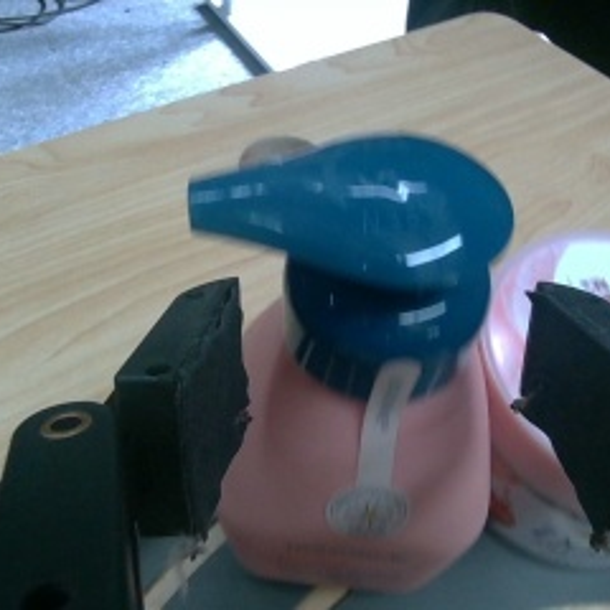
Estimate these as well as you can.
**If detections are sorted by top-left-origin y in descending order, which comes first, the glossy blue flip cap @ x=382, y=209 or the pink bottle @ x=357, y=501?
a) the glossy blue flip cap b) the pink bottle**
b

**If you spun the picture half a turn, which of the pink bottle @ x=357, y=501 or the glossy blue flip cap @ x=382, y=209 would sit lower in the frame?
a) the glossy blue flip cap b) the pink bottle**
a

